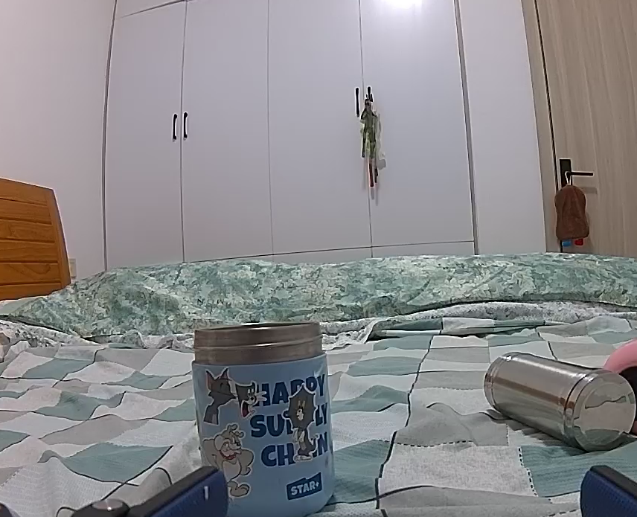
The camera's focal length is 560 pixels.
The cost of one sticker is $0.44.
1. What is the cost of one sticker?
One sticker costs $0.44.
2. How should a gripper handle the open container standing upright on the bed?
Grip it gently around its sides and keep it upright in case there is anything inside.
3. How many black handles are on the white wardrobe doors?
There are four black handles on the wardrobe doors.
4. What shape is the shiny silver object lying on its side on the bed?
It is cylindrical.
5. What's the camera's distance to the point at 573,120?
The point at 573,120 is at a depth of 2.21 m.
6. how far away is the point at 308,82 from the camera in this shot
Measured from the camera, the point at 308,82 is 2.44 m away.
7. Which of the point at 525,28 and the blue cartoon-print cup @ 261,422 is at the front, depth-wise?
Of the blue cartoon-print cup @ 261,422 and the point at 525,28, the one nearer the lens is the blue cartoon-print cup @ 261,422.
